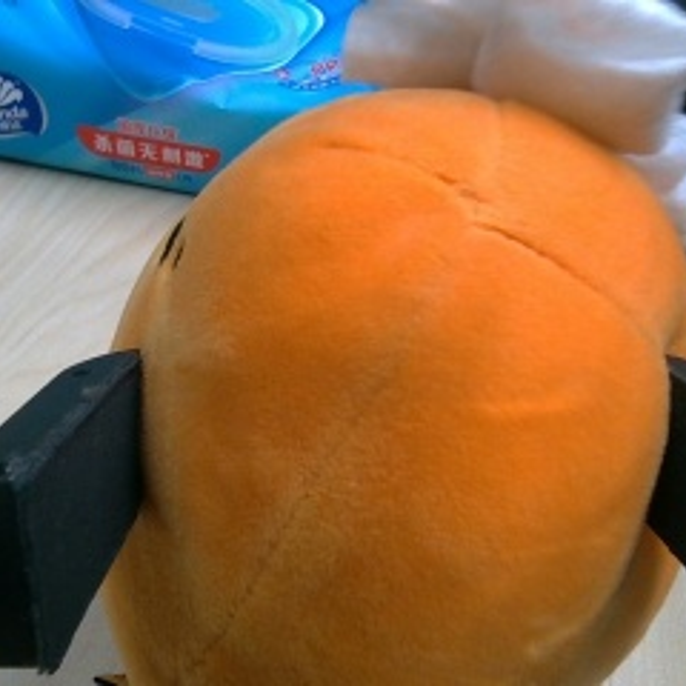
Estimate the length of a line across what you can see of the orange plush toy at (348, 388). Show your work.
Real size: about 6.8 cm
Opposite edges: (144, 388), (667, 388)
Apparent size = 667 - 144 = 523 px
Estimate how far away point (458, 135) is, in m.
0.074
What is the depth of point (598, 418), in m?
0.069
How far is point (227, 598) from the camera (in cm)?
7.1
